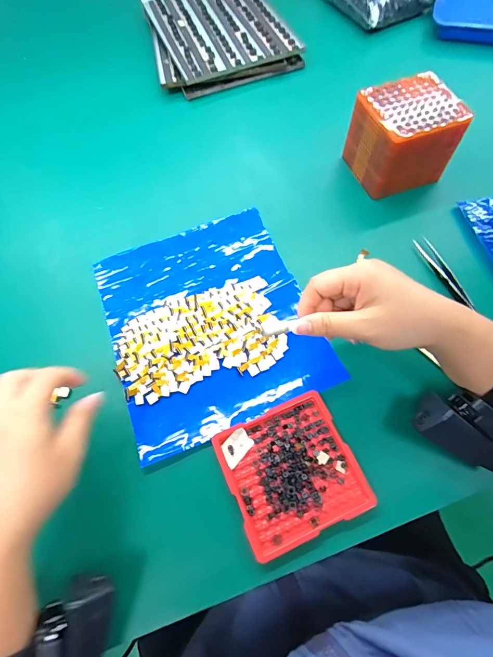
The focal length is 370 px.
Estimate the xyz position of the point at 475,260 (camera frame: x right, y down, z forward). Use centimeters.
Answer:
(24.0, -7.1, 38.6)

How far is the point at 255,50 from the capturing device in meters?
0.52

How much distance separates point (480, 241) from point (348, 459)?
0.27 m

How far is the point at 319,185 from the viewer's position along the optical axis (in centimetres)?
44.2

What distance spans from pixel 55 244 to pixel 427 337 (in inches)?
15.84

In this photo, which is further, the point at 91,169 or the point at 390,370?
the point at 91,169

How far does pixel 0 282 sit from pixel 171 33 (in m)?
0.45

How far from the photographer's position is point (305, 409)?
12.68 inches

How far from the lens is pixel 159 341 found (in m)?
0.36

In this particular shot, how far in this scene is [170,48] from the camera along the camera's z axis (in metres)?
0.54

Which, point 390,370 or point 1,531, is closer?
point 1,531

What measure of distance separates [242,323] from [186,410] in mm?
99

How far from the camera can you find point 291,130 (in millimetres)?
481

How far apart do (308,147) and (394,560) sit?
47.7cm

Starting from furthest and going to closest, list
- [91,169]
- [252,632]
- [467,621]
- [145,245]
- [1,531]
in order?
[91,169] > [145,245] > [252,632] > [467,621] > [1,531]

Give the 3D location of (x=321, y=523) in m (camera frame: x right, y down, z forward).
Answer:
(0.058, 0.150, 0.282)

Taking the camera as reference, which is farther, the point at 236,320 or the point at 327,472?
the point at 236,320

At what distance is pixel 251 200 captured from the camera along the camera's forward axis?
0.43 meters

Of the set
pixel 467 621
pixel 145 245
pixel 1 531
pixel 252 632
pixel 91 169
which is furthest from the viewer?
pixel 91 169

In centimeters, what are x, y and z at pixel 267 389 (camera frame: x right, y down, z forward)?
(1.9, 5.5, 33.6)

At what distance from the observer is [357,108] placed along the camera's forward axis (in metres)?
0.40

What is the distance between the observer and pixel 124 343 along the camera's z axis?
1.181 feet

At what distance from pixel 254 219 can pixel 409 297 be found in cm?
21.6
